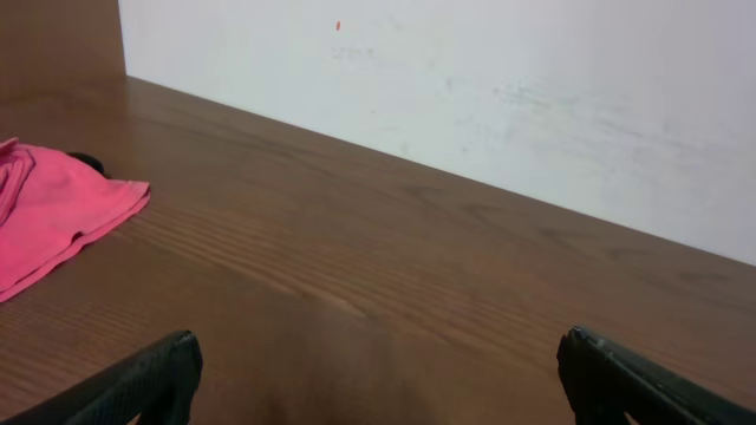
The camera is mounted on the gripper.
Please report the distance between the lens and the red cloth at (64, 206). No need to be exact. around 33 centimetres
Could you tell me how far to the left or right the red cloth at (64, 206) is from the fingers? No need to be exact. 28 centimetres to the left
